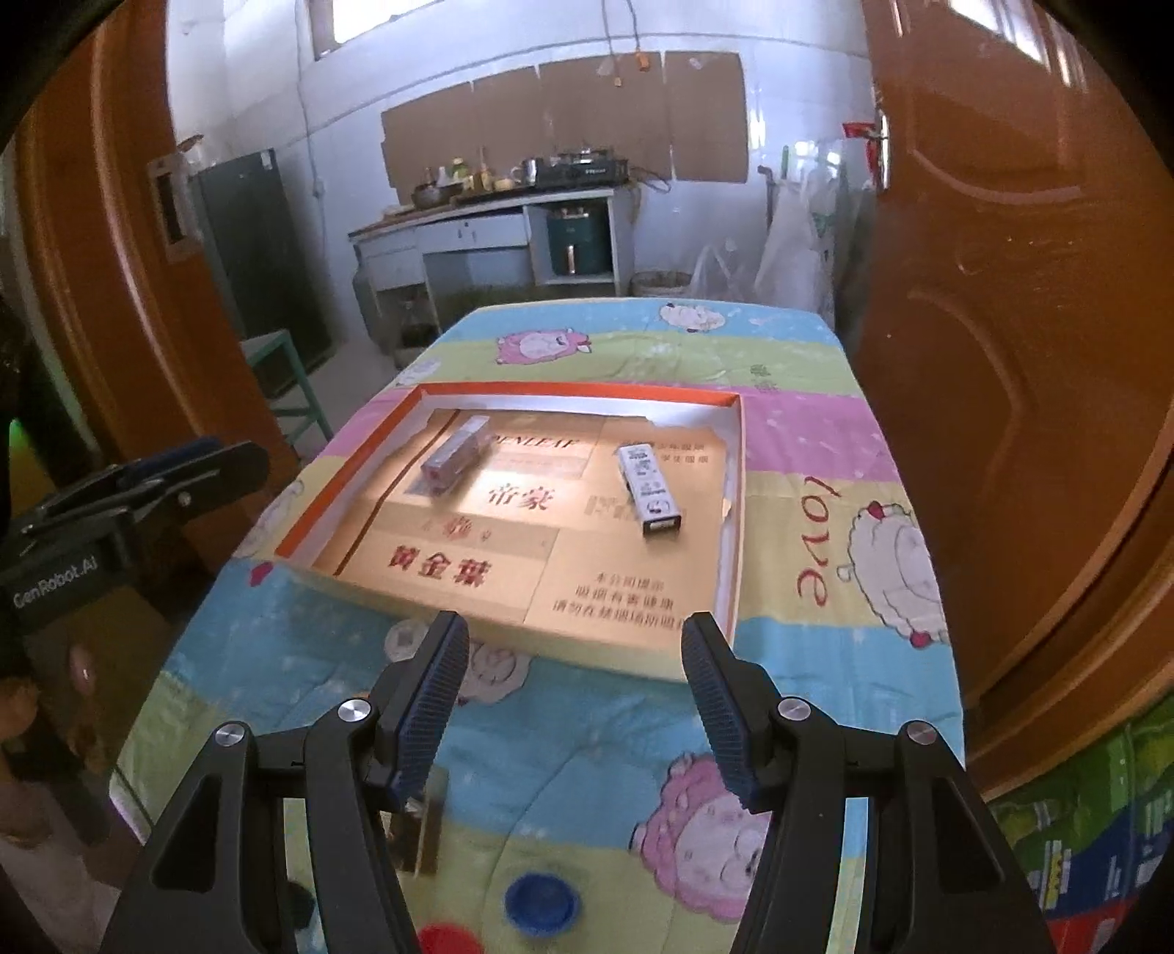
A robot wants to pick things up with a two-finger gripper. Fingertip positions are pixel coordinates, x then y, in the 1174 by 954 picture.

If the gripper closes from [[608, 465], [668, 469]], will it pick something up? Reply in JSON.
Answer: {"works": true}

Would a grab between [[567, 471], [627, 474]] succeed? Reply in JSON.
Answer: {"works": false, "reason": "finger_hits_object"}

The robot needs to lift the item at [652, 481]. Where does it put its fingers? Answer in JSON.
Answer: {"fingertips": [[613, 499], [677, 487]]}

